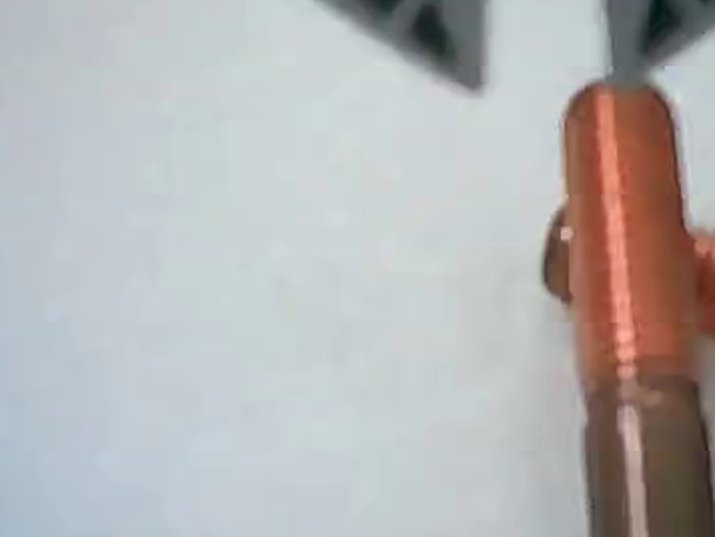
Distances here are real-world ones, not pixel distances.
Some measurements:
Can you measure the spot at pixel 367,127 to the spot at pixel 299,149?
~1.4cm
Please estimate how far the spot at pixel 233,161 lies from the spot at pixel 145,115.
~1.9cm
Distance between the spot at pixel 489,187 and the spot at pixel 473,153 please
~0.9cm
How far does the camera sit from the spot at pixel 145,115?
~16.8cm
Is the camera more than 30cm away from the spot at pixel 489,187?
Nope
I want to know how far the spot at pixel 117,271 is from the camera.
~18.9cm
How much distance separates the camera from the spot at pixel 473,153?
~18.0cm
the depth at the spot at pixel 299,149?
~17.6cm
